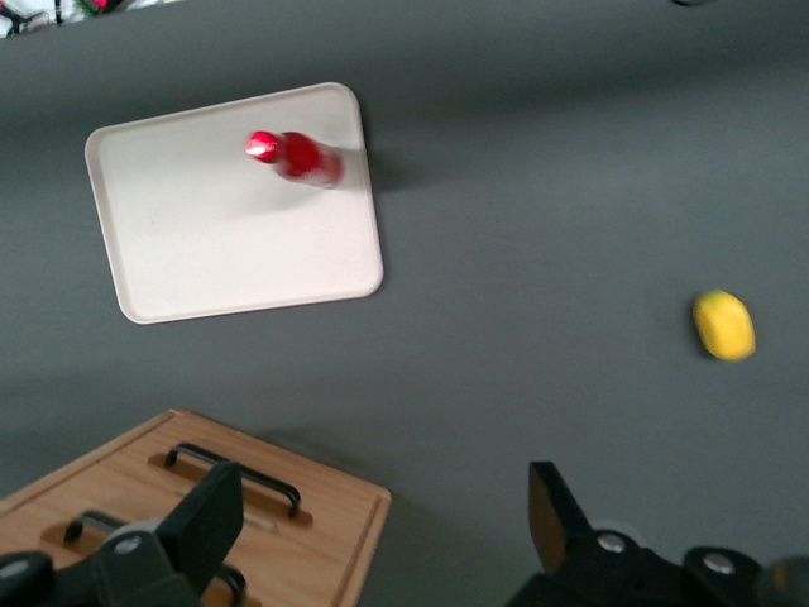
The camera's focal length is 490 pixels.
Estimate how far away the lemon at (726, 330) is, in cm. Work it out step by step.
True span ~ 8.4 cm
Endpoints: (713, 291), (736, 360)
Apparent span = sqrt((736 - 713)**2 + (360 - 291)**2) = 73 px
Distance from the camera = focal length * true span / apparent span = 490 * 8.4 / 73 = 56.4 cm
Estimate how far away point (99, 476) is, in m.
0.515
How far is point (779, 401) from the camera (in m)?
0.592
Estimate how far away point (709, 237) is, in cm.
57.2
